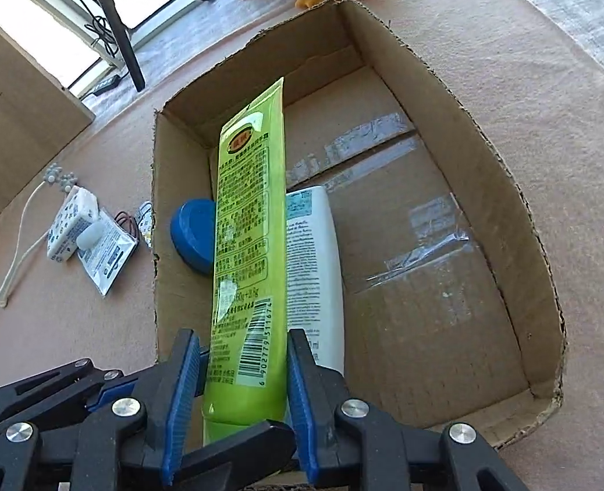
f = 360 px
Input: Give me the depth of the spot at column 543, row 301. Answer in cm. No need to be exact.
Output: around 11 cm
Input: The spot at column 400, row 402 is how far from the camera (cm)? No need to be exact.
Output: around 16 cm
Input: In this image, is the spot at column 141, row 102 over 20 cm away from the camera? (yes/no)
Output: yes
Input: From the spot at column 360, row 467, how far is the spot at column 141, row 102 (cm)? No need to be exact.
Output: around 47 cm
